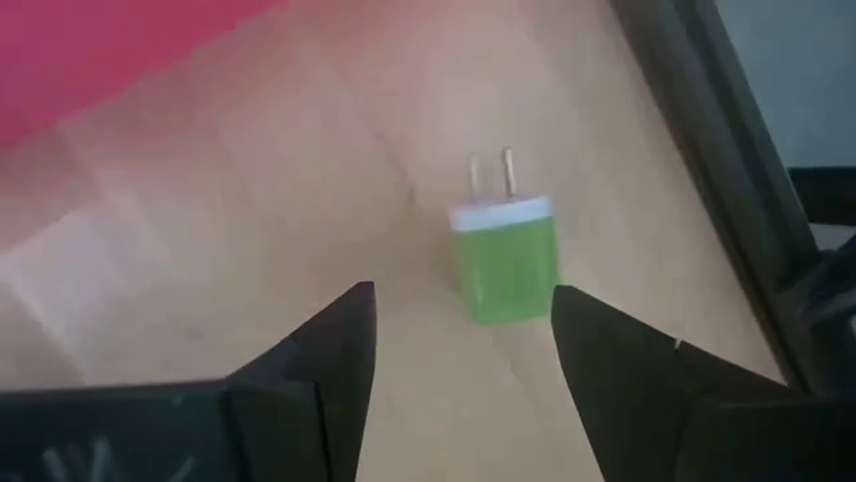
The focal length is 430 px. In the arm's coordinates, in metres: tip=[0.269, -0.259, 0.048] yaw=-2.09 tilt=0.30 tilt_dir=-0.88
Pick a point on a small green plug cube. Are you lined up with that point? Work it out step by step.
Small green plug cube: pixel (506, 261)
Going straight down, the gripper lands at: (437, 272)
Offset right in the picture ≈ 0.018 m
Offset up in the picture ≈ 0.009 m
Picture right, in the arm's axes = (cos(yaw), sin(yaw)) = (cos(-2.09), sin(-2.09)) = (-0.496, -0.868)
Picture up, in the arm's axes = (-sin(yaw), cos(yaw)) = (0.868, -0.496)
Move = offset right * picture right + offset up * picture up = 0.018 * (-0.496, -0.868) + 0.009 * (0.868, -0.496) = (-0.001, -0.020) m
Target = tip + move = (0.269, -0.259) + (-0.001, -0.020) = (0.268, -0.279) m
Distance to move = sqrt((-0.001)^2 + (-0.020)^2) = 0.02002 m
Lined up (within 0.02 m)? 0.02002 >= 0.02, so no
